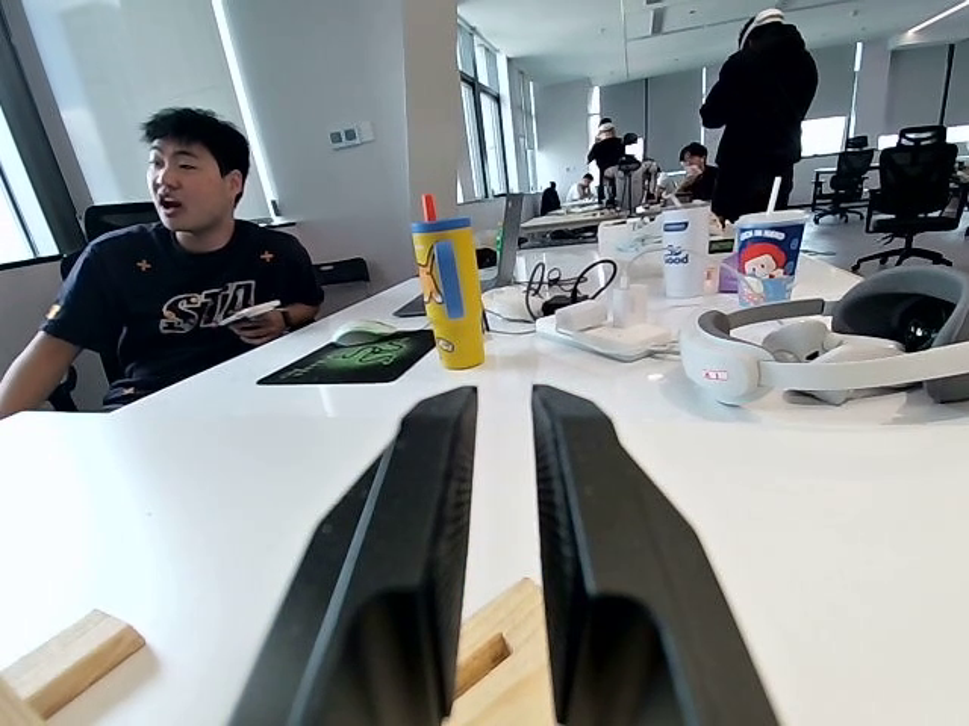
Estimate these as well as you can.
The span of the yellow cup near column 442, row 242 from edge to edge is 0.075 meters.
